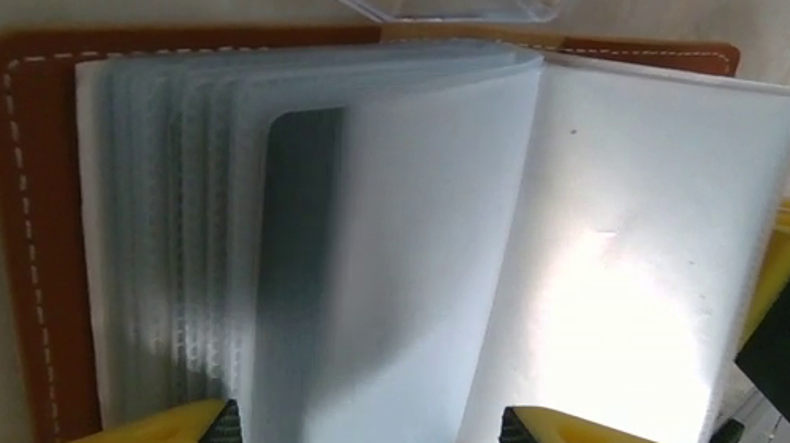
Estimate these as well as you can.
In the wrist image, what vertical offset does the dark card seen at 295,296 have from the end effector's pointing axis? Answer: In the gripper's frame, the dark card seen at 295,296 sits relative to its pointing line, up or down, at 2.4 centimeters up.
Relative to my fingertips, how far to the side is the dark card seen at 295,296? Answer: The lateral move that lines the hand up with the dark card seen at 295,296 is 1.0 centimeters to the left.
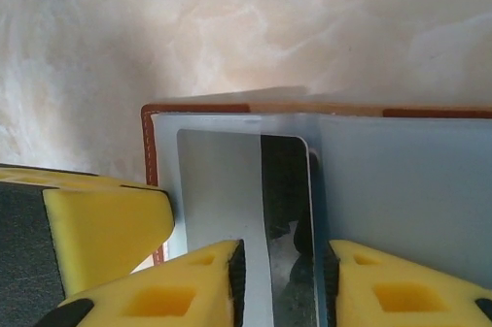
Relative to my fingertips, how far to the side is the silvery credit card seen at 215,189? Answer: The lateral move that lines the hand up with the silvery credit card seen at 215,189 is 2.2 centimeters to the left.
